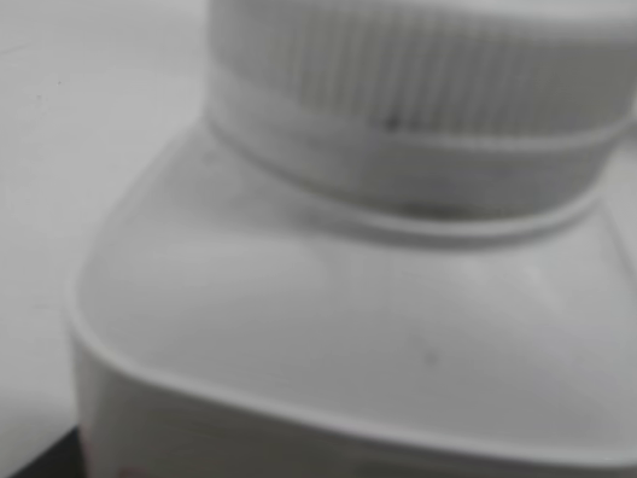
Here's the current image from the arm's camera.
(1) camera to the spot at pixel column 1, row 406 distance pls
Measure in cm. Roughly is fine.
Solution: Approximately 15cm.
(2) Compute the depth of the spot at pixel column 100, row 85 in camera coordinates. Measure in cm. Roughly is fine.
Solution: About 29cm.
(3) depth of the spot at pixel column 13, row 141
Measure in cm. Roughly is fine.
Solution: Depth: 24cm.
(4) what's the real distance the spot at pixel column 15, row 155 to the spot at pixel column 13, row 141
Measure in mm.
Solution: Somewhere around 10mm.
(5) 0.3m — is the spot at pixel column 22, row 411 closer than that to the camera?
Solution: Yes.
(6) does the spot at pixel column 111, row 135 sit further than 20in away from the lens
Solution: No.
